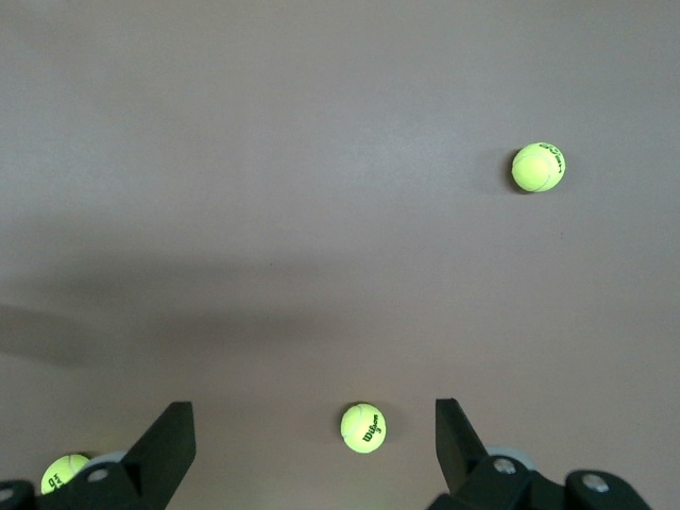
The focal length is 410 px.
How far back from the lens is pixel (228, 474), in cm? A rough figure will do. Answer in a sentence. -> Pixel (228, 474) sits about 67 cm away.
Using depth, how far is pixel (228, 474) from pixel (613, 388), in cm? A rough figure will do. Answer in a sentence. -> I get 64 cm.
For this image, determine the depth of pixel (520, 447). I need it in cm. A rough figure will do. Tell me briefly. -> About 67 cm.
